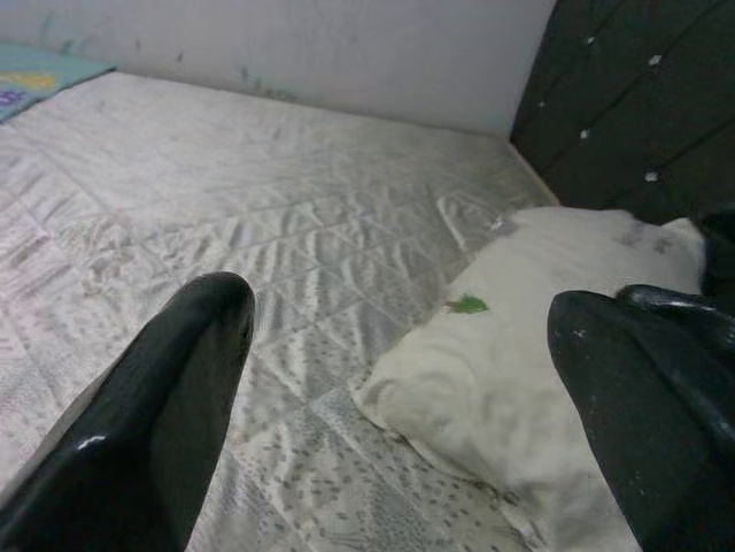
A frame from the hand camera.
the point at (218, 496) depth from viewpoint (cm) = 41.5
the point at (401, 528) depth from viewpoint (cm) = 42.6
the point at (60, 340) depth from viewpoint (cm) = 52.4
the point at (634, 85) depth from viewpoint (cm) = 92.9
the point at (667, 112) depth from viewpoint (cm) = 83.6
